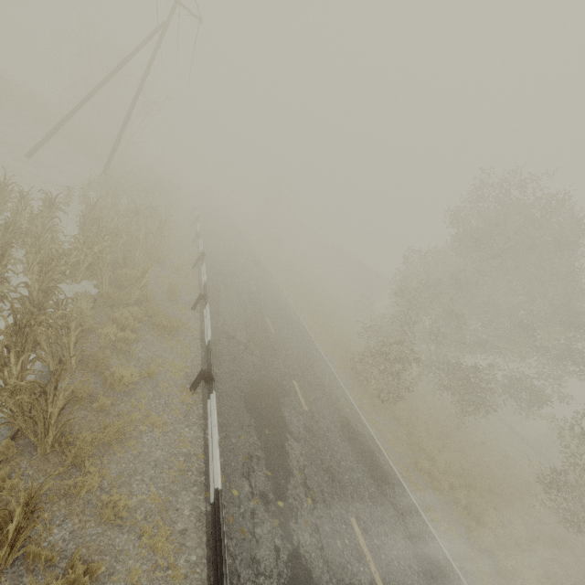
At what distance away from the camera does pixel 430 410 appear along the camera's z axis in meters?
18.5

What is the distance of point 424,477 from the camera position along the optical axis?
11.8m

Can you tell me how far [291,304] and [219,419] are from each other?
46.6 feet

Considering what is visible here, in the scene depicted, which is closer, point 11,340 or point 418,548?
point 11,340

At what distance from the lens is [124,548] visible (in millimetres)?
4605

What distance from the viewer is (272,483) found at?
22.9ft

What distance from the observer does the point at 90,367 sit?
712 cm

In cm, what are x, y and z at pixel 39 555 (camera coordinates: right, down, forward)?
(-341, 355, 395)

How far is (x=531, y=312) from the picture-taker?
16.7m

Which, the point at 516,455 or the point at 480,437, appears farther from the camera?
the point at 516,455

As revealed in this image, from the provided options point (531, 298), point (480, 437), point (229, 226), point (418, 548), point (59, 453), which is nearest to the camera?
point (59, 453)

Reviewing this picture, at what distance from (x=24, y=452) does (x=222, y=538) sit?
12.2 feet

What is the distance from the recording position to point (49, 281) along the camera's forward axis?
7.79 m

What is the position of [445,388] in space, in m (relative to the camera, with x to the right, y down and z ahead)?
(9.00, 5.67, 17.19)

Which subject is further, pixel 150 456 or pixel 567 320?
pixel 567 320

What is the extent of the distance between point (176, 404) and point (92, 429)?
94.2 inches

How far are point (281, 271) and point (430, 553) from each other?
24.9 metres

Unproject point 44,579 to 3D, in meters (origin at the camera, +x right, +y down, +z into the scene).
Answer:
(-3.29, 3.80, 3.88)

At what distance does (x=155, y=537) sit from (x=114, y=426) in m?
2.04

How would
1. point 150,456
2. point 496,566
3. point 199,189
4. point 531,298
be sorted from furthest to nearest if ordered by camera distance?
1. point 199,189
2. point 531,298
3. point 496,566
4. point 150,456

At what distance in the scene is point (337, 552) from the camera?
6.36 meters

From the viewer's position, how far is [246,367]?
420 inches
